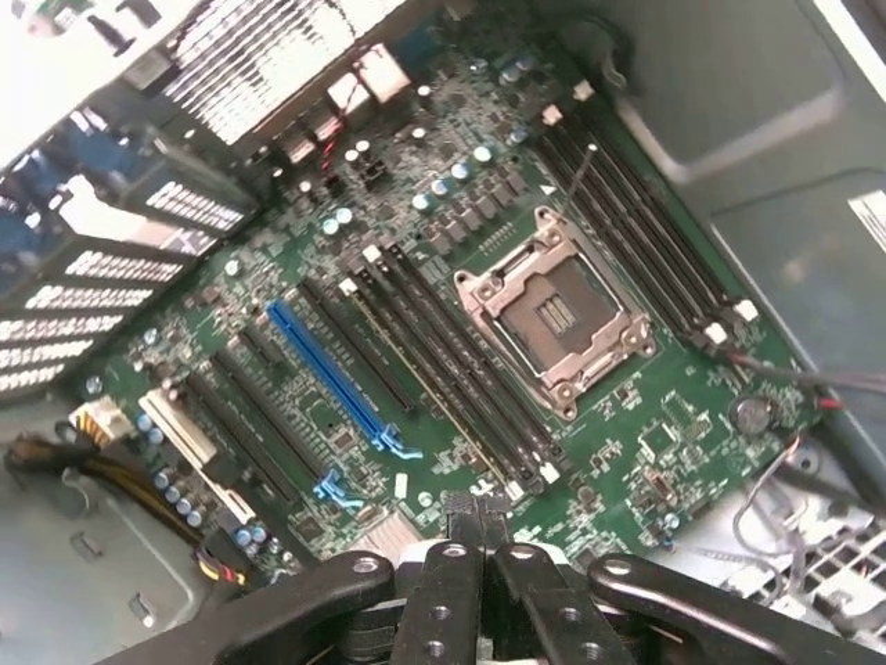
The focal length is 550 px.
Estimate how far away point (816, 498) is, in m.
0.333
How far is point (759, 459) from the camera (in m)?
0.310
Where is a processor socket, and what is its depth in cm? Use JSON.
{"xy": [551, 305], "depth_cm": 29.9}
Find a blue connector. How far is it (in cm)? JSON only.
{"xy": [382, 435], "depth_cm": 28.8}
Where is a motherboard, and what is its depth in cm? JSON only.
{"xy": [478, 301], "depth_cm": 29.7}
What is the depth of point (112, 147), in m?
0.174
